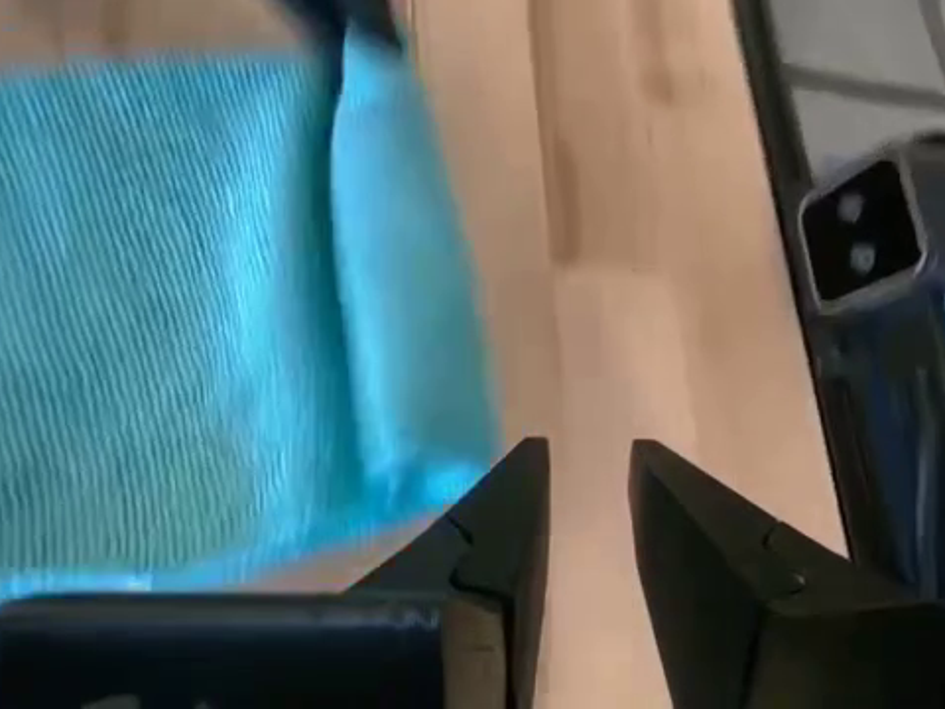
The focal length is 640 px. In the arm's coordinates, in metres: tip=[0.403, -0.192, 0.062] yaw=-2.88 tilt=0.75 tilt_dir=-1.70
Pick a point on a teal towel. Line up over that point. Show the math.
Teal towel: at (197, 383)
Spot straight below the gripper: (494, 511)
Error right in the image ~ -0.077 m
Error up in the image ~ 0.028 m
Image right, in the arm's axes = (cos(yaw), sin(yaw)) = (cos(-2.88), sin(-2.88)) = (-0.966, -0.259)
Image up, in the arm's axes = (-sin(yaw), cos(yaw)) = (0.259, -0.966)
Move = error right * image right + error up * image up = -0.077 * (-0.966, -0.259) + 0.028 * (0.259, -0.966) = (0.082, -0.007) m
New position = tip + move = (0.403, -0.192) + (0.082, -0.007) = (0.485, -0.199) m
Length of the move = sqrt(0.082**2 + (-0.007)**2) = 0.082 m
Lined up before the move (within 0.02 m)? 0.082 >= 0.02, so no
